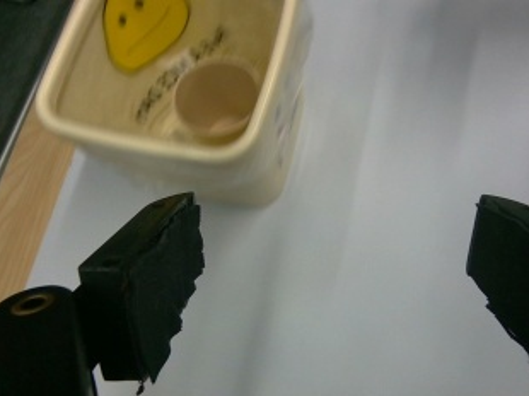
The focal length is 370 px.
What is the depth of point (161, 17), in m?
0.32
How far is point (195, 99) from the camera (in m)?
0.33
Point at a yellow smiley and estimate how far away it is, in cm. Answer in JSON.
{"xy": [144, 29], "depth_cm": 32.1}
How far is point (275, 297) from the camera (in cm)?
34.9
